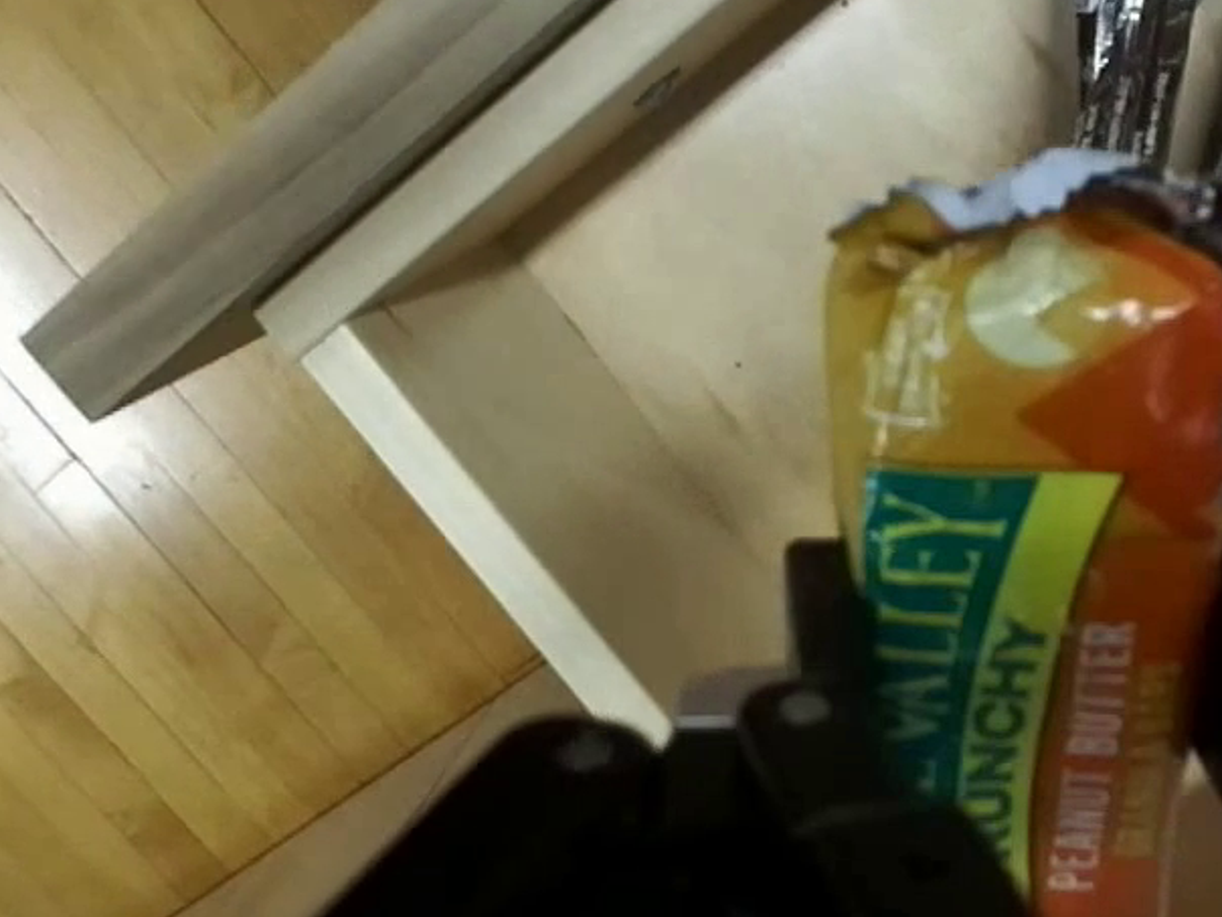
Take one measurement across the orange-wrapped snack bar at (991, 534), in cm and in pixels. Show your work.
Physical size ≈ 3.8 cm
Opposite edges: (839, 506), (1217, 577)
Size in pixels = √((1217 − 839)² + (577 − 506)²) = 385 px
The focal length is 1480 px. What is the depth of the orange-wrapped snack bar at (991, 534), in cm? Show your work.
Depth = focal length × physical size ÷ size in pixels = 1480 × 3.8 ÷ 385 = 14.6 cm
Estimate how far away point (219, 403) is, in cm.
119.4
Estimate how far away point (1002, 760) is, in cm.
15.3
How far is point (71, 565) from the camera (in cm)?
127.3
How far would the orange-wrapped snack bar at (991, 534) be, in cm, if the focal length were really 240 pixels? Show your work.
Depth = focal length × physical size ÷ size in pixels = 240 × 3.8 ÷ 385 = 2.4 cm
